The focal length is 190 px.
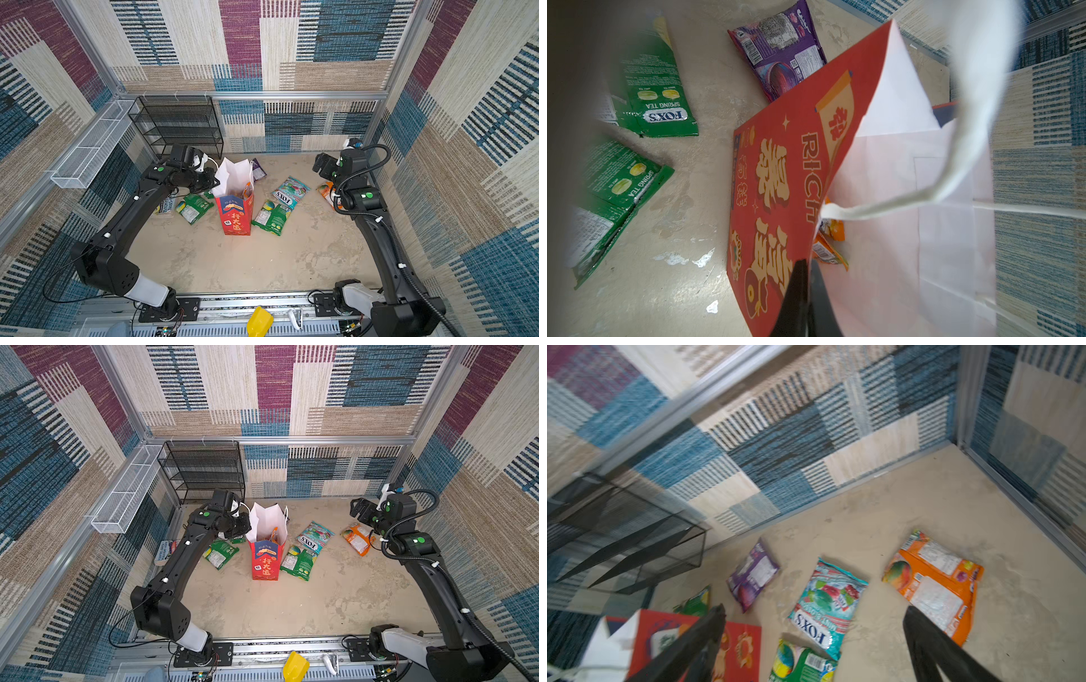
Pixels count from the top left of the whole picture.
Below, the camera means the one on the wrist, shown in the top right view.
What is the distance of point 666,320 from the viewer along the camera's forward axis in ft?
0.838

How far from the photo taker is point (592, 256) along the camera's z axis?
20.3cm

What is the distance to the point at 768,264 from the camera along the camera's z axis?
137 mm

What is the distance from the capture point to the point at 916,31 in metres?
0.549

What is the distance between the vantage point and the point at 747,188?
0.647ft

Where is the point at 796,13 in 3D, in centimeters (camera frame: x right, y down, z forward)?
(-1.8, -24.8, 33.4)

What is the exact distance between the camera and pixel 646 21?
230 mm

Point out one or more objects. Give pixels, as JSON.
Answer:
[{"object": "orange snack pouch", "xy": [828, 248]}]

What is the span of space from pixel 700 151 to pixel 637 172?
0.246 feet

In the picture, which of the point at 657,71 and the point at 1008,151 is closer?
the point at 657,71

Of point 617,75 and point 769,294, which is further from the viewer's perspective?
point 617,75

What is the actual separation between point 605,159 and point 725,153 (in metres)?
0.128

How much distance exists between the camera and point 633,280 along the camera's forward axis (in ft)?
0.785

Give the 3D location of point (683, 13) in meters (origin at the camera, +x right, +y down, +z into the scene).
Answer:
(-0.176, -0.201, 0.269)

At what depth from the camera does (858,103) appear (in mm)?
79

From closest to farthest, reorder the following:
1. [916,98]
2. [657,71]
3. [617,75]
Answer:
[916,98] < [617,75] < [657,71]

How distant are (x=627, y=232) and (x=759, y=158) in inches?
8.29

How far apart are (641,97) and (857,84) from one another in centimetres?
26.0
